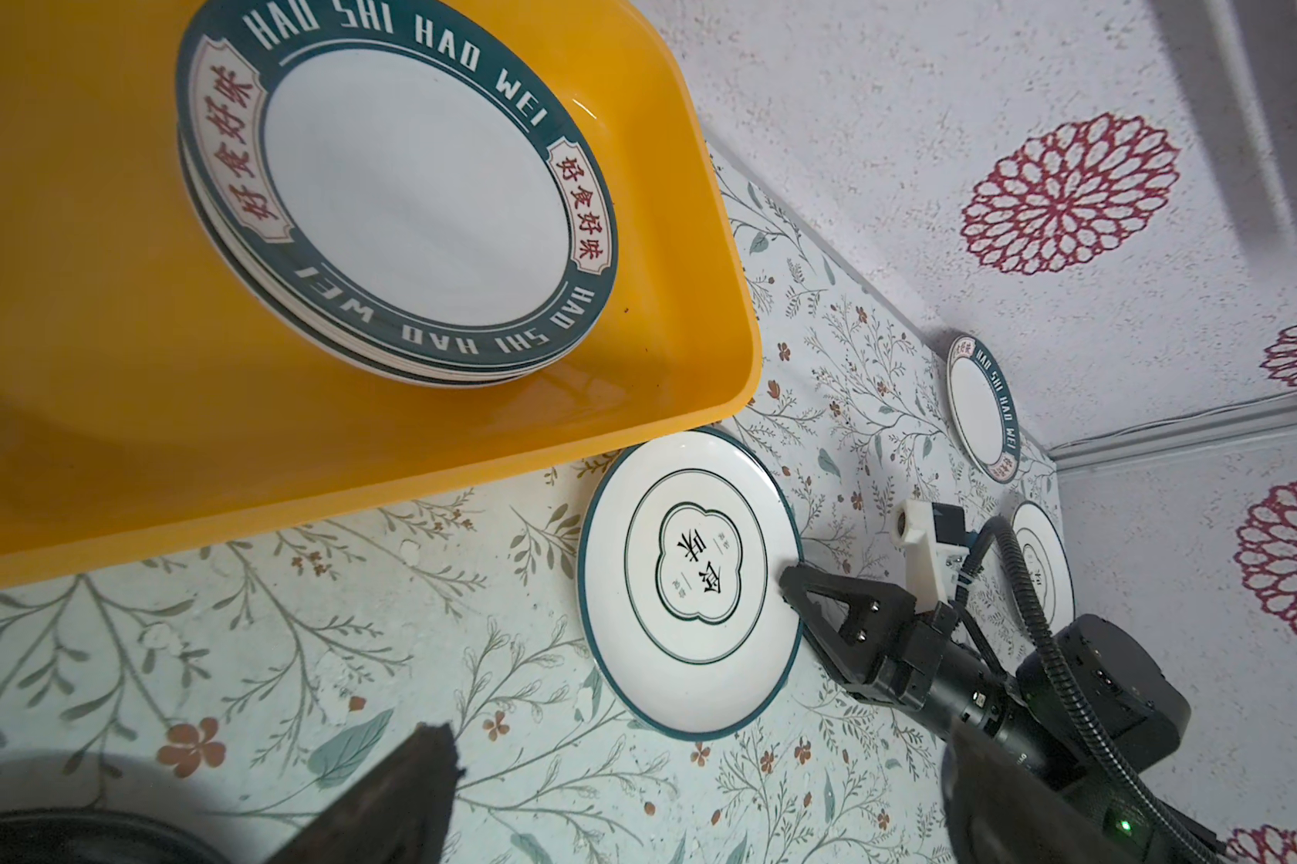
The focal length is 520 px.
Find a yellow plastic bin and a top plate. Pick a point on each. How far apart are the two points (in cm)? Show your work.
Yellow plastic bin: at (187, 429), depth ≈ 20.3 cm
Top plate: at (393, 162), depth ≈ 23.3 cm
Gap across the image ≈ 13.1 cm
Depth gap = 23.3 - 20.3 = 3.0 cm
Total distance = √(gap across the image² + depth gap²) = √(13.1² + 3.0²) = 13.4 cm
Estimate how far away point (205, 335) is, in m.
0.212
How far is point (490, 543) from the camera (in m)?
0.267
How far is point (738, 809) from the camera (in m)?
0.325
